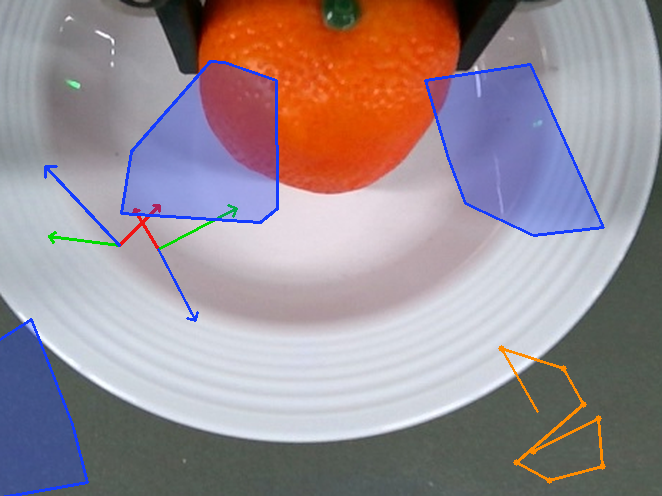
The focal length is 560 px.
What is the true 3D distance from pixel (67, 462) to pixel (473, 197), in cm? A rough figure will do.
16
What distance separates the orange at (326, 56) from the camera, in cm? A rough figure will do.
12
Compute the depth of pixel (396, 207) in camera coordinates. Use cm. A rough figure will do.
19
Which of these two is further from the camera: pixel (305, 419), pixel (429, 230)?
pixel (429, 230)
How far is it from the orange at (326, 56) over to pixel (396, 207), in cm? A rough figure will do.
8
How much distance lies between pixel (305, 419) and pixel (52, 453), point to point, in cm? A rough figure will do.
9
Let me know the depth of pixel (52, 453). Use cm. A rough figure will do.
18
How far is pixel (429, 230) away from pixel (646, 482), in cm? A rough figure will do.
11
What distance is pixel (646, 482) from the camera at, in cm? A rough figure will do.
19
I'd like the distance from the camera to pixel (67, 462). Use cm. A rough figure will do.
18
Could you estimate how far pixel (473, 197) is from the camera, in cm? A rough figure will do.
18
